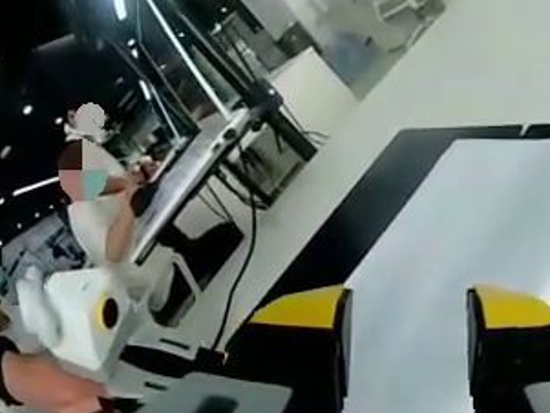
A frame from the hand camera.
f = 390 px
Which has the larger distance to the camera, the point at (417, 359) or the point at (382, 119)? the point at (382, 119)
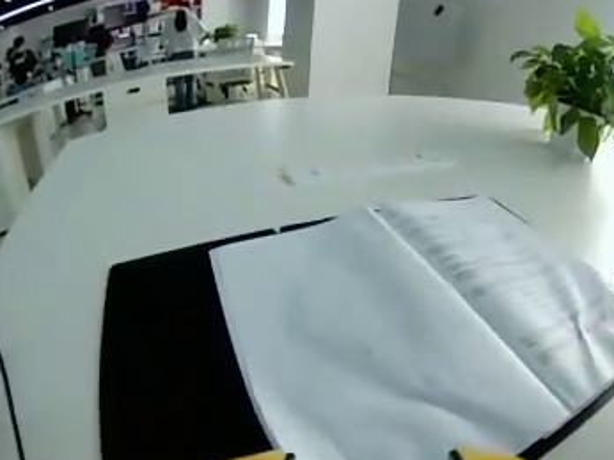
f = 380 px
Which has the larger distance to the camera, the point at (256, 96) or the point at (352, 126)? the point at (256, 96)
